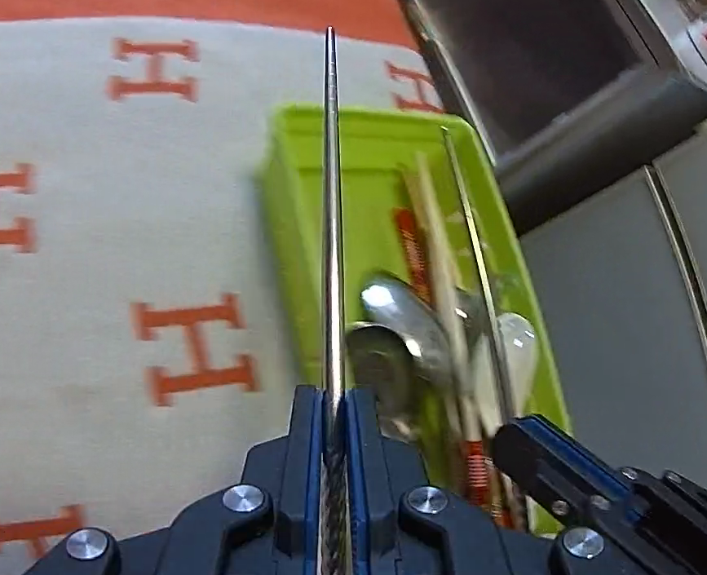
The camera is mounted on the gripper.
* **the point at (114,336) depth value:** 190 mm.
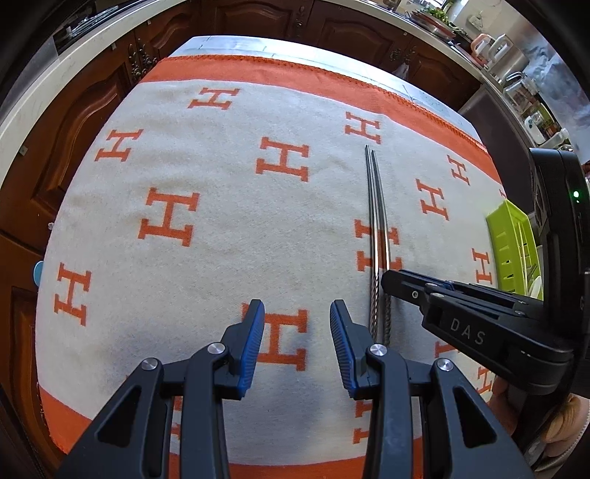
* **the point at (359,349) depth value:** 80 mm.
